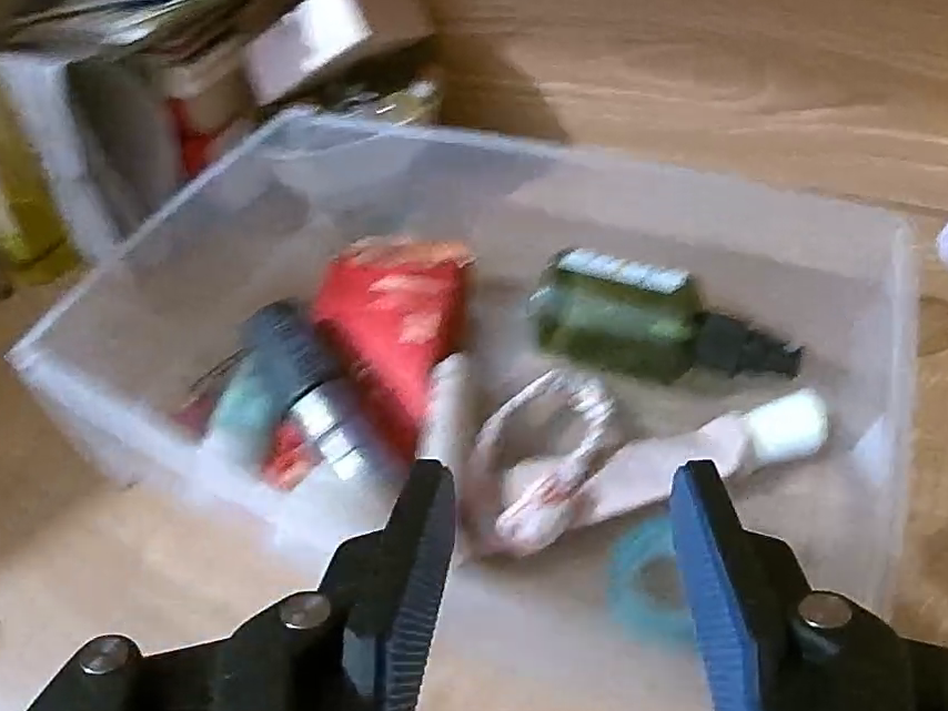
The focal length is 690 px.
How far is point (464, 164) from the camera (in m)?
0.258
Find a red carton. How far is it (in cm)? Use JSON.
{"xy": [394, 321], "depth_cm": 25.2}
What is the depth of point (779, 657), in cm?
6.9
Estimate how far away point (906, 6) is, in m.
0.264
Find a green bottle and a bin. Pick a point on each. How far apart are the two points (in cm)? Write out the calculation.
Green bottle: pixel (624, 311), depth ≈ 23.0 cm
Bin: pixel (896, 353), depth ≈ 16.4 cm
Gap in the image plane ≈ 6.7 cm
Depth gap = 23.0 - 16.4 = 6.6 cm
Total distance = √(gap in the image plane² + depth gap²) = √(6.7² + 6.6²) = 9.4 cm
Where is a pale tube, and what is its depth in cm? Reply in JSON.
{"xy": [734, 442], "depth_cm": 20.9}
